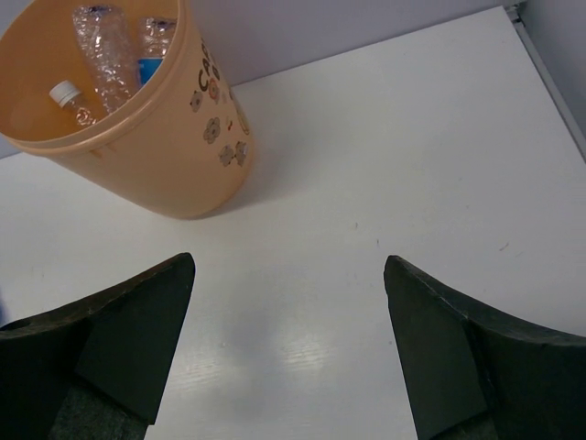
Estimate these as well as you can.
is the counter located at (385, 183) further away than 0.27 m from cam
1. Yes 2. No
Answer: 1
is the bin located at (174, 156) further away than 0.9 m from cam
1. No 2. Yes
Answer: 1
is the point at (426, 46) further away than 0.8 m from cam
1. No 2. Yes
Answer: 1
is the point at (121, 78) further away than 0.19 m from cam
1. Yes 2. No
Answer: 1
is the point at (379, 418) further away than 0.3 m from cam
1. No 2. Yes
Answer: 2
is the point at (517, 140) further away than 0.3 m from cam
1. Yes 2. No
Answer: 1
